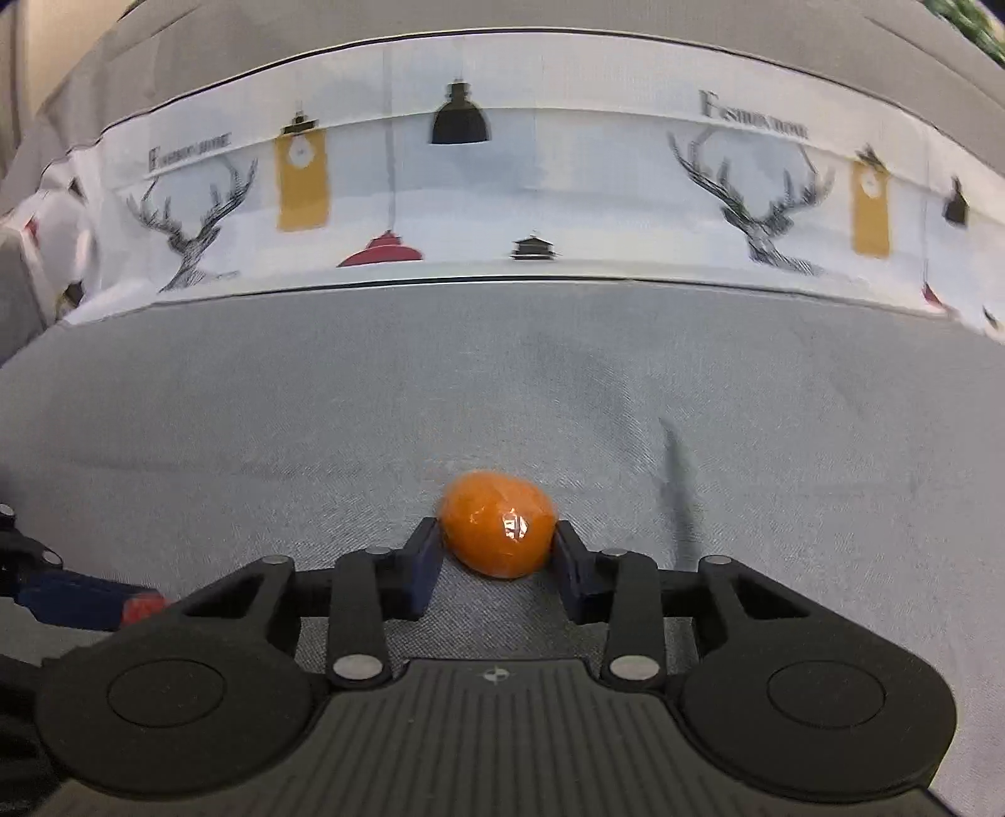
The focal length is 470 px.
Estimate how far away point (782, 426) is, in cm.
20.1
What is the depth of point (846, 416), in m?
0.20
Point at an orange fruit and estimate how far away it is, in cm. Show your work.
Pixel: (498, 531)
Opposite edges: (483, 575), (505, 474)
Size in pixels = √((505 − 483)² + (575 − 474)²) = 103 px
Physical size ≈ 3.1 cm
Distance from the camera = focal length × physical size / size in pixels = 470 × 3.1 / 103 = 14.1 cm
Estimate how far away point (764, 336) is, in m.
0.27
